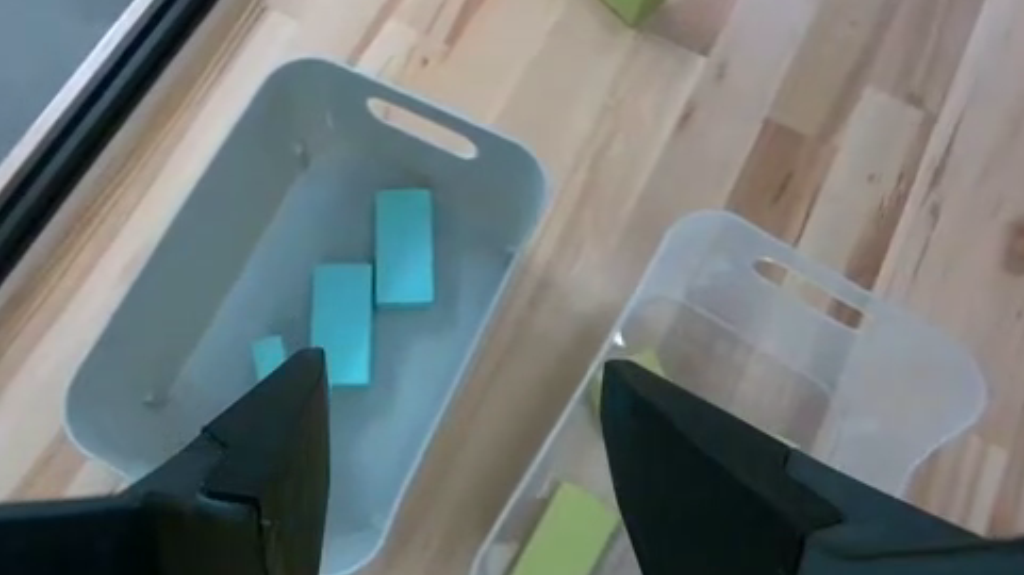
For reaching the blue block located at (403, 203), does the cyan block located at (267, 343) go up or down in the picture? -> up
Picture the camera frozen in place: which way must the cyan block located at (267, 343) move to reach the horizontal centre of the image? -> right
Is the blue block located at (403, 203) narrower than a width of 1 centimetre? -> No.
